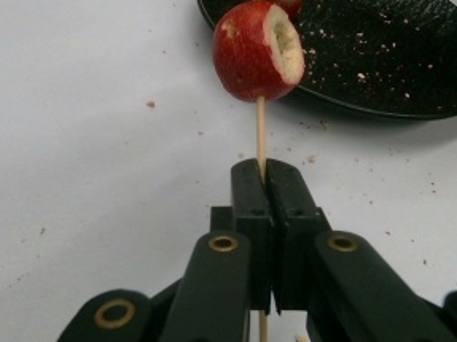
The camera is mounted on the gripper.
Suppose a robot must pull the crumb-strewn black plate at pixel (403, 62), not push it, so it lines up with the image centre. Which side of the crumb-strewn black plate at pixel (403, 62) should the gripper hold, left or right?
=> Left
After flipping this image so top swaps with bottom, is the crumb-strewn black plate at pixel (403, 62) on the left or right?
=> Right
